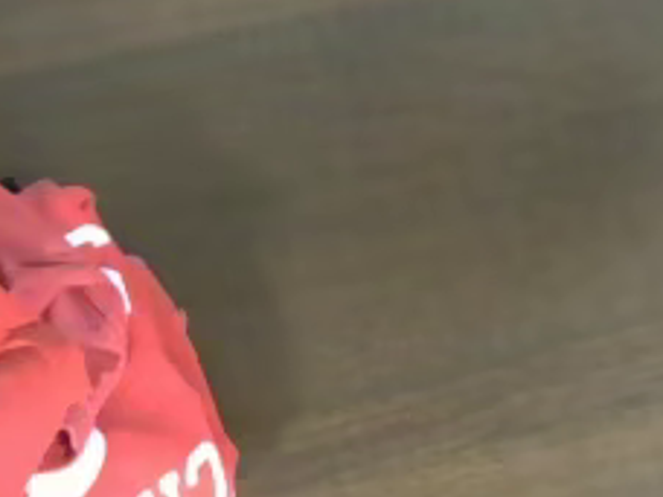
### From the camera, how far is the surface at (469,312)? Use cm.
50.0 centimeters

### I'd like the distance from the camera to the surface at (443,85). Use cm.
55.2 centimeters

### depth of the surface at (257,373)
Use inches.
19.3 inches

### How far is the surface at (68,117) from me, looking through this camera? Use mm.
552 millimeters

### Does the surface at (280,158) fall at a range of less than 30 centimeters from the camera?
no

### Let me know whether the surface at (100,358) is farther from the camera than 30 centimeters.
yes

